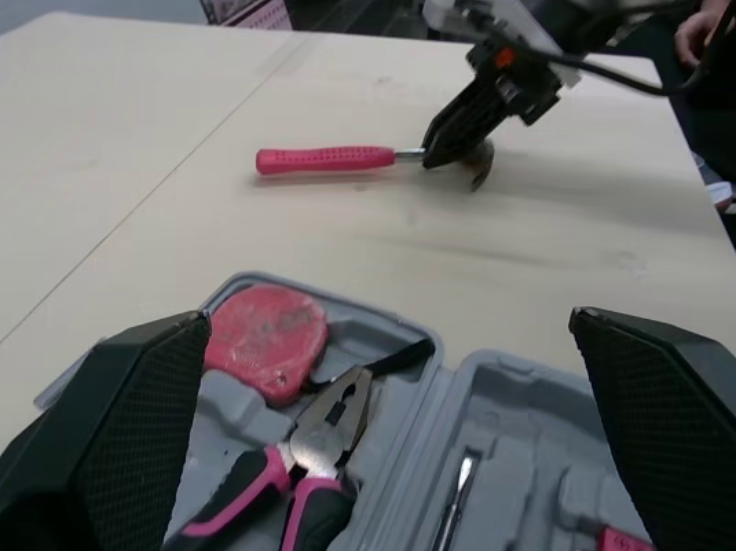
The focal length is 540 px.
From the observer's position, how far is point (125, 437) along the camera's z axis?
6.5 centimetres

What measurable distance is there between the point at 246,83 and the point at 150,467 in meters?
0.561

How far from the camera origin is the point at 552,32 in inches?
13.55

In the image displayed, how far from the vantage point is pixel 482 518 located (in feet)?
0.645

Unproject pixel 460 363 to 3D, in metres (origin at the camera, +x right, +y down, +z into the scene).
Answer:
(0.045, 0.044, 0.274)

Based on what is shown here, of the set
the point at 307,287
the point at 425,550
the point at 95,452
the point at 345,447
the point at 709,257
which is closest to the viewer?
the point at 95,452

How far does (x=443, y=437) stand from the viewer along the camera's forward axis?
22.1 cm

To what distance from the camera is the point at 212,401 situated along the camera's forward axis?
237 mm

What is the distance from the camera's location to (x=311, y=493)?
19.7cm

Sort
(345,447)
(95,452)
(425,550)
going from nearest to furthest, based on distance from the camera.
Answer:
1. (95,452)
2. (425,550)
3. (345,447)

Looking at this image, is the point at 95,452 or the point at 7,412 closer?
the point at 95,452

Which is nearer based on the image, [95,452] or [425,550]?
[95,452]

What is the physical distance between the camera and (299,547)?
0.592 ft

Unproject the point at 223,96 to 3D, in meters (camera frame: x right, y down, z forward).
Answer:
(-0.149, -0.182, 0.547)

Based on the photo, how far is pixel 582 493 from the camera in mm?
207

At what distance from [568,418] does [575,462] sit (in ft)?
0.068

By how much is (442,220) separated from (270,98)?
10.52 inches

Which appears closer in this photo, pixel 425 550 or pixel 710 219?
pixel 425 550

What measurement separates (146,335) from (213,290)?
0.248m

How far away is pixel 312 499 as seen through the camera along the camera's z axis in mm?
195

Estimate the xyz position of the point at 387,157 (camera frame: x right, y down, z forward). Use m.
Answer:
(0.013, -0.091, 0.420)

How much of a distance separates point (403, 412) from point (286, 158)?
24.1cm

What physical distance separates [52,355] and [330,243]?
0.567 feet
